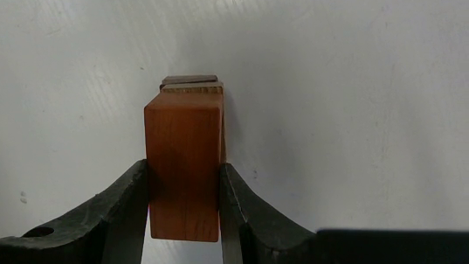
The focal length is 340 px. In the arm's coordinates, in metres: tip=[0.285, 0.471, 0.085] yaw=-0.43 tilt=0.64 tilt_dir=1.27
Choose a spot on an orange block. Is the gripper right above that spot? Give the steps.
Orange block: at (182, 136)
Going straight down, the gripper lands at: (183, 170)
Offset right in the image ≈ 0.002 m
Offset up in the image ≈ 0.017 m
Image right, in the arm's axes = (cos(yaw), sin(yaw)) = (cos(-0.43), sin(-0.43)) = (0.909, -0.417)
Image up, in the arm's axes = (-sin(yaw), cos(yaw)) = (0.417, 0.909)
Move = offset right × image right + offset up × image up = 0.002 × (0.909, -0.417) + 0.017 × (0.417, 0.909) = (0.009, 0.015) m
Target = tip + move = (0.285, 0.471) + (0.009, 0.015) = (0.294, 0.486) m
Length of the move = √(0.009² + 0.015²) = 0.017 m
Lined up (within 0.02 m)? 0.017 < 0.02, so yes
